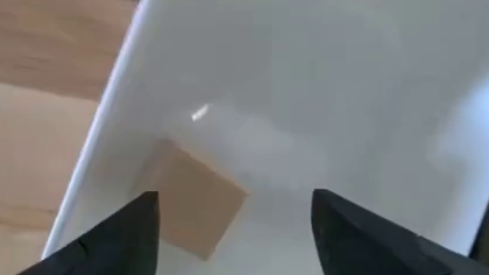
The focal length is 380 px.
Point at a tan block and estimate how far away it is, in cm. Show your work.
Pixel: (200, 197)
Opposite edges: (143, 175), (227, 228)
Size in the image = sqrt((227 - 143)^2 + (228 - 175)^2) = 99 px
Physical size ≈ 4.4 cm
Distance from the camera = focal length * physical size / size in the image = 380 * 4.4 / 99 = 16.9 cm
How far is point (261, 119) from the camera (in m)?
0.168
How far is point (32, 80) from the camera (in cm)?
14.0
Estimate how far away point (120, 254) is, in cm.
7.0
